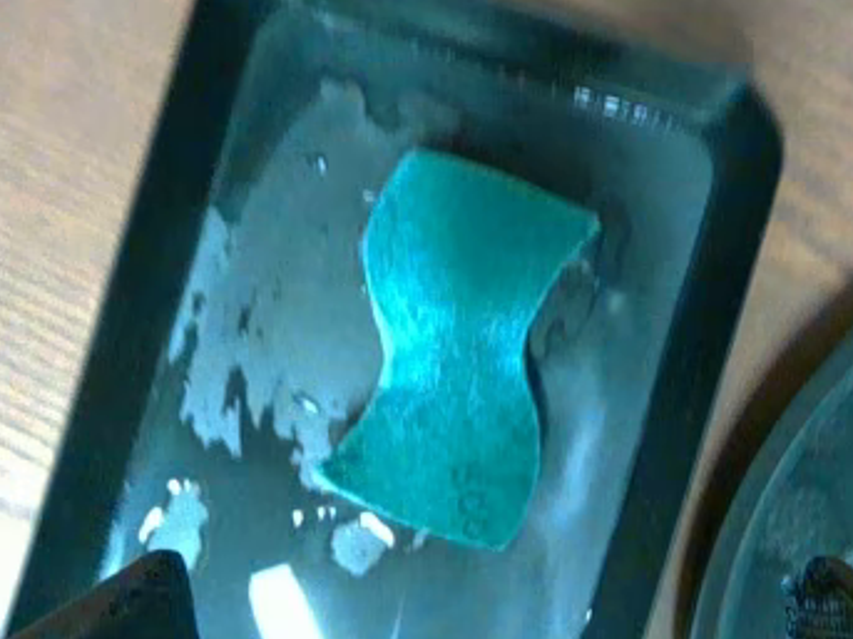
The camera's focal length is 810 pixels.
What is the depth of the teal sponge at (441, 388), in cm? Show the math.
Physical size ≈ 11.6 cm
Edge pixels: (407, 526), (497, 170)
Apparent size = √((497 - 407)² + (526 - 170)²) = 367 px
Depth = focal length × physical size / apparent size = 810 × 11.6 / 367 = 25.6 cm
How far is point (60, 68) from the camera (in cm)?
28.1
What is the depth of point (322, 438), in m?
0.282
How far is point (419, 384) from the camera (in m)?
0.257
